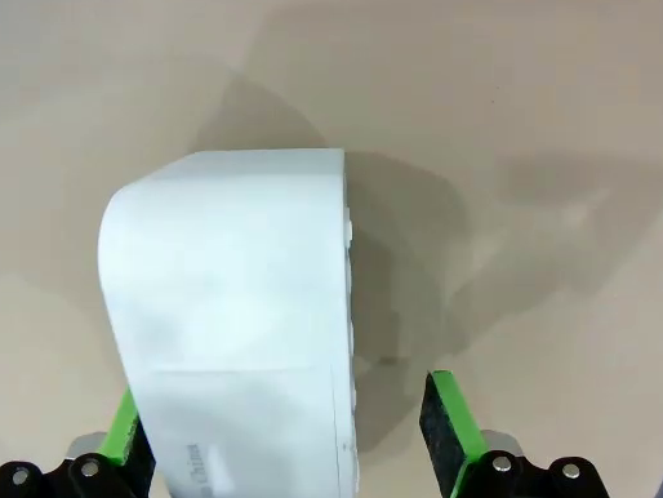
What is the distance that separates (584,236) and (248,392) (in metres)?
0.12

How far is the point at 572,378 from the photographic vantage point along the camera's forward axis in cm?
16.0

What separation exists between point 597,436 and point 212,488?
16.4cm

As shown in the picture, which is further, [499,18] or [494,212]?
[494,212]

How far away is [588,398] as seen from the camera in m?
0.16

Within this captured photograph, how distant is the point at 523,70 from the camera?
0.12m

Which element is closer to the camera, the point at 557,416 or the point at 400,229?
the point at 400,229

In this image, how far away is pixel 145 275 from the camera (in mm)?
80

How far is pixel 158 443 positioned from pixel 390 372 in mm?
91

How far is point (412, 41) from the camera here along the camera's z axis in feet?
0.41

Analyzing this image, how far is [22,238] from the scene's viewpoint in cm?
15.5

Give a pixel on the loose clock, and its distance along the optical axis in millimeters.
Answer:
[240, 315], 82 millimeters

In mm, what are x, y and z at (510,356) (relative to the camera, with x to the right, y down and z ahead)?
(65, 39, 158)

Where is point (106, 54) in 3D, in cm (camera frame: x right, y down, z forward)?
(-7.3, -6.3, 13.1)

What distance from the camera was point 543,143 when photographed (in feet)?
0.43

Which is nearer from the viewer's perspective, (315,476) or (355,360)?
(315,476)

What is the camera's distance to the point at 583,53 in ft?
0.40

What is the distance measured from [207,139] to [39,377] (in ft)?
0.45
